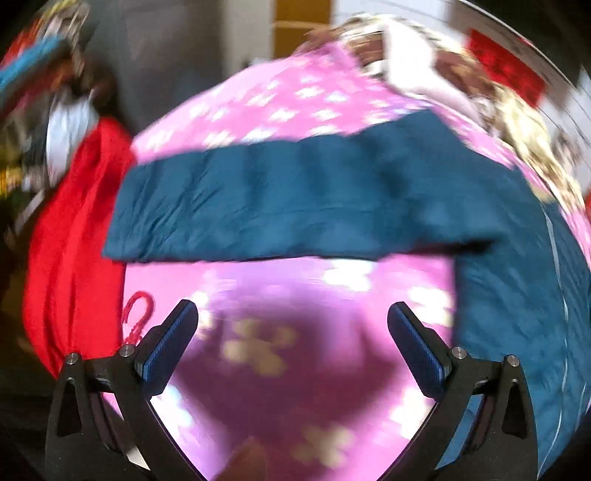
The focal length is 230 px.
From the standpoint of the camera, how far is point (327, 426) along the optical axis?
103 mm

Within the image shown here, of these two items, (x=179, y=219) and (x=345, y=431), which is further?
(x=179, y=219)

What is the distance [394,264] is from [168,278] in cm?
16.6

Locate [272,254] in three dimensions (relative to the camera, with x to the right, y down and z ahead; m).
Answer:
(-0.014, 0.009, 0.157)

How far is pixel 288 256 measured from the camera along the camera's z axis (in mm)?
160

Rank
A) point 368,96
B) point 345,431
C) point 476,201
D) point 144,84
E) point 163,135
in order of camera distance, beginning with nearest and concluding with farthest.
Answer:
point 345,431
point 476,201
point 163,135
point 368,96
point 144,84

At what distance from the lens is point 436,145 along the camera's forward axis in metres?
0.159

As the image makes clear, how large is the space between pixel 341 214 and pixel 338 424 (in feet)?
0.473

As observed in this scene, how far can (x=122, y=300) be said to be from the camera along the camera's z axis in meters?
0.132

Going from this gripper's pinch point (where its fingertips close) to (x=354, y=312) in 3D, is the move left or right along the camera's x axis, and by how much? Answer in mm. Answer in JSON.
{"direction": "right", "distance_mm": 41}

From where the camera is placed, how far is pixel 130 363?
5.6 cm

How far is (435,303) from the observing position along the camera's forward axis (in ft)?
0.461

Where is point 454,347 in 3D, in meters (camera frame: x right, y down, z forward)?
(0.062, 0.041, 0.064)

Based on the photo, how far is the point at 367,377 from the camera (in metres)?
0.122

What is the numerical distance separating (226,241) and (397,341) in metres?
0.122

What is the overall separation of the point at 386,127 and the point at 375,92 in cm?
30.0

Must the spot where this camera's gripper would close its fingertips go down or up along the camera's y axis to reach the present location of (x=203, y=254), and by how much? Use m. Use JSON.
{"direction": "up", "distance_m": 0.026}

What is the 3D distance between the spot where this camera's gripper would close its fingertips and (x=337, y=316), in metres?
0.035

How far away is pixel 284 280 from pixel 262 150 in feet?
0.382

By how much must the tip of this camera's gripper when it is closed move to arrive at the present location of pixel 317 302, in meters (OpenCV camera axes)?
(0.017, 0.005, 0.017)

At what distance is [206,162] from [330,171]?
0.342ft

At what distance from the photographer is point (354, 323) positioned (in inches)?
5.55

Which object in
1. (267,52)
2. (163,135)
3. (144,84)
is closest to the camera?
(163,135)

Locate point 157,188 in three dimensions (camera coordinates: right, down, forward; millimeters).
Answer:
(-109, -43, 157)

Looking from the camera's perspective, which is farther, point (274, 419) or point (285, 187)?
point (285, 187)

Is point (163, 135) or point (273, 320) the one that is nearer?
point (273, 320)

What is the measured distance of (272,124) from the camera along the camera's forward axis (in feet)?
0.866
